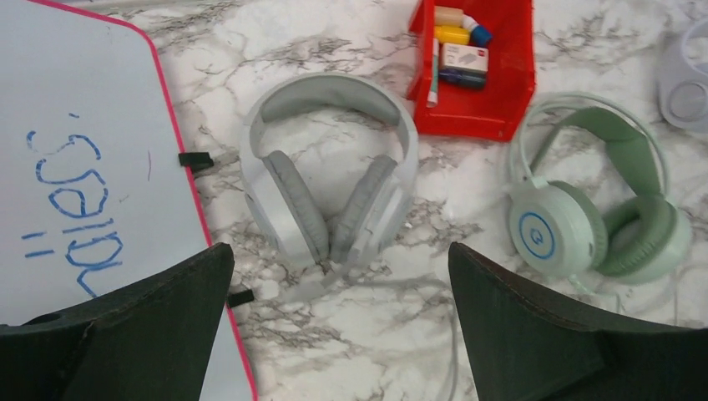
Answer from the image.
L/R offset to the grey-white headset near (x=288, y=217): Left: 5.1 cm
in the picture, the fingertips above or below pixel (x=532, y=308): Above
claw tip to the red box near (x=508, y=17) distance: 40.5 cm
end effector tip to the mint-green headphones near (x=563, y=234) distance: 28.3 cm
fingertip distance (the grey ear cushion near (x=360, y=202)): 17.6 cm
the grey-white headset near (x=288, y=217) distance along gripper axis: 11.0 cm
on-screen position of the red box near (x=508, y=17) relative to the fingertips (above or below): Above
